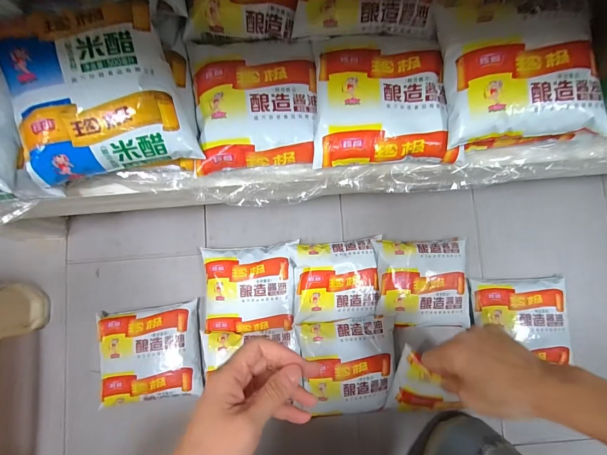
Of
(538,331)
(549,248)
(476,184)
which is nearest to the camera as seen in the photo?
(476,184)

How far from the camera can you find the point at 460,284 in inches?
17.71

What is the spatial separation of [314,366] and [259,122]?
22.9 cm

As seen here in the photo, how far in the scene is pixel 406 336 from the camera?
0.457 metres

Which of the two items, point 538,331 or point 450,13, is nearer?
point 450,13

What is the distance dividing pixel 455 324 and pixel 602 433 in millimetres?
220

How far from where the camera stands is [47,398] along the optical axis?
462 mm

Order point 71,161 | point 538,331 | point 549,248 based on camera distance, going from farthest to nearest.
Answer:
point 549,248 > point 538,331 > point 71,161

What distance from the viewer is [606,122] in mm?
270

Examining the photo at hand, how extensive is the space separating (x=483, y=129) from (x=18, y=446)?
2.251 ft

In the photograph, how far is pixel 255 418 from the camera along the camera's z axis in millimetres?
245

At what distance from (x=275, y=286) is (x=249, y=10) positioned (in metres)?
0.309

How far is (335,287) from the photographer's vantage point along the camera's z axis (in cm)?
44.3

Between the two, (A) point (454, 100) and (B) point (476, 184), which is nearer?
(A) point (454, 100)

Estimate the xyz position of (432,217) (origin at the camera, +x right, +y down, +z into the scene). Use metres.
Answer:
(0.198, -0.014, 0.496)

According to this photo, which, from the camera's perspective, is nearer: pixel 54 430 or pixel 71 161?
pixel 71 161

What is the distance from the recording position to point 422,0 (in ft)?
0.997

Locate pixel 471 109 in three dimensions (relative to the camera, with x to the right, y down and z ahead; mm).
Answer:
(140, -97, 271)

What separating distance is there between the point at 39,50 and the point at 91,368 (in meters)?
0.412

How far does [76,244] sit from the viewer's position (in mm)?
490

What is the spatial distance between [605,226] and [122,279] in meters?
0.716

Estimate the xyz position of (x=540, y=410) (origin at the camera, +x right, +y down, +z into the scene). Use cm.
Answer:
(20.0, 15.4, 26.0)

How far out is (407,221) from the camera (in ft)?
1.634
